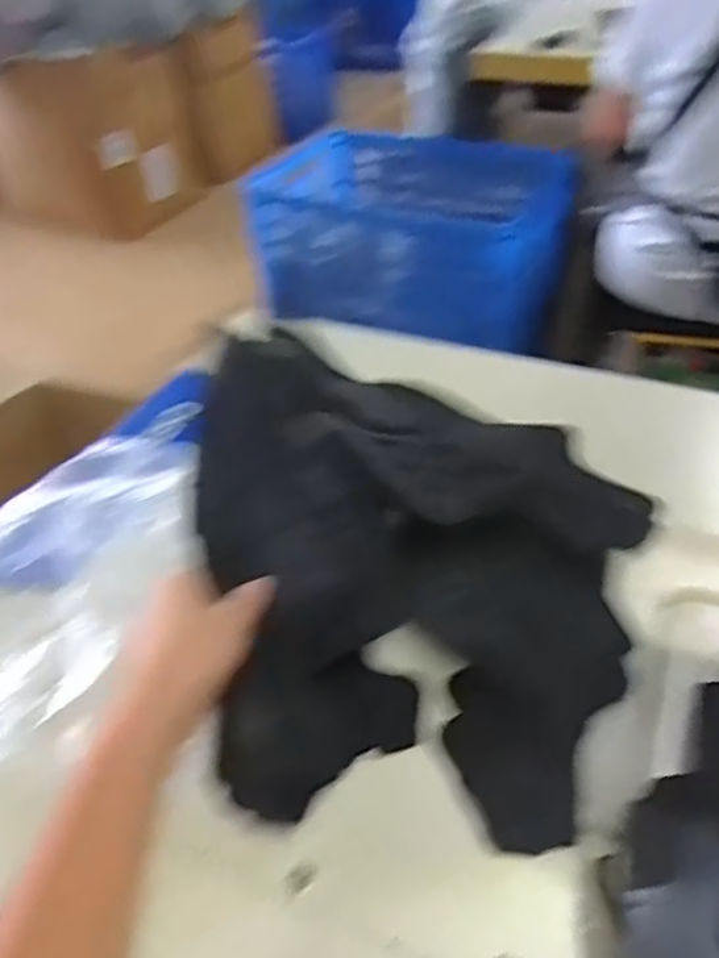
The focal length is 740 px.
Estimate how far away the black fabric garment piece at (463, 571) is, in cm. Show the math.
Endpoints: (280, 328), (280, 824)
True size ≈ 30.3 cm
Apparent size = 824 - 328 = 496 px
Depth = focal length × true size / apparent size = 740 × 30.3 / 496 = 45.2 cm
